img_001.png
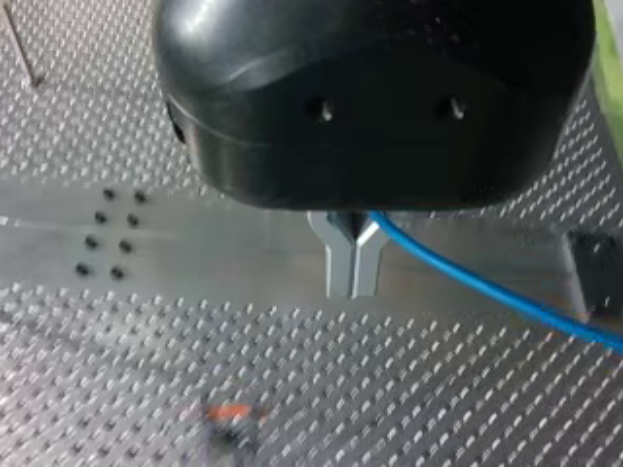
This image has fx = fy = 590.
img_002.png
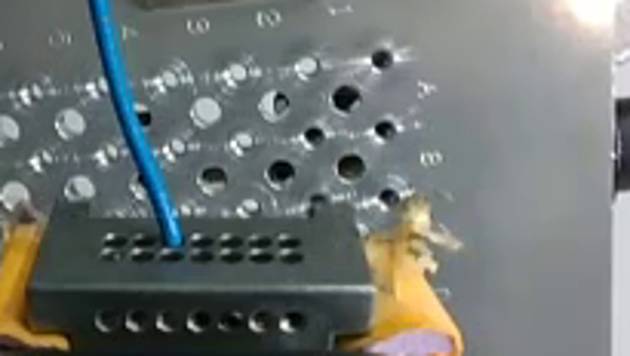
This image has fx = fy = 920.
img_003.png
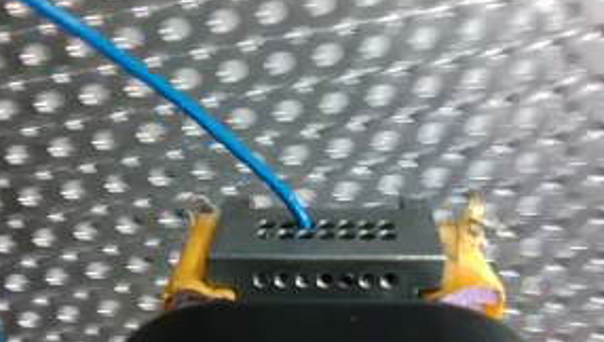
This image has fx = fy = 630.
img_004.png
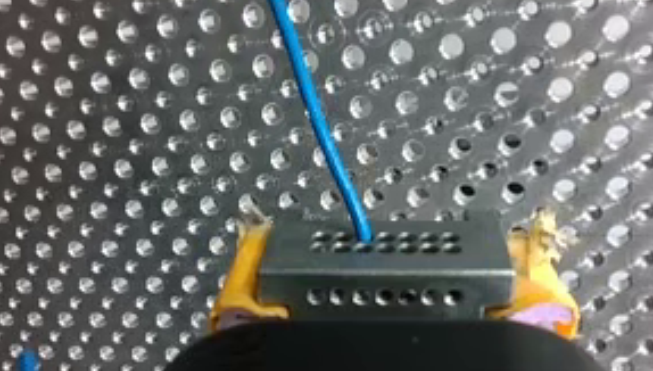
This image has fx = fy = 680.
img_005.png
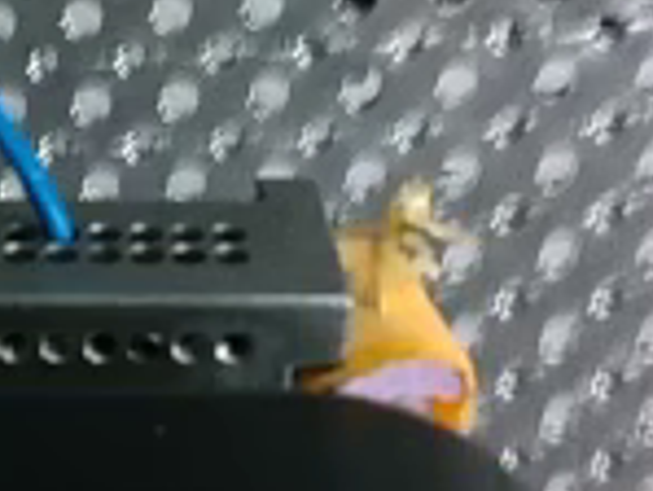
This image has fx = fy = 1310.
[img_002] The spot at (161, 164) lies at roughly 10.6 in from the camera.
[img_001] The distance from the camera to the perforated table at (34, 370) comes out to 18.2 in.
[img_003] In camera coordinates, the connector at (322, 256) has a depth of 4.5 in.
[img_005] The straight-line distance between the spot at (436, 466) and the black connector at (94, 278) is 1.6 in.
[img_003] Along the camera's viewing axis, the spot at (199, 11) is 10.4 in out.
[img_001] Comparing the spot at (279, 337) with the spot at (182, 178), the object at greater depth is the spot at (182, 178).
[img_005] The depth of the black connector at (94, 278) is 4.5 in.
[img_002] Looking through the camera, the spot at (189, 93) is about 10.4 in away.
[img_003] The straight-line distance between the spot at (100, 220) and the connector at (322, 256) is 8.0 in.
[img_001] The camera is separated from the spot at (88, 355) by 18.6 in.
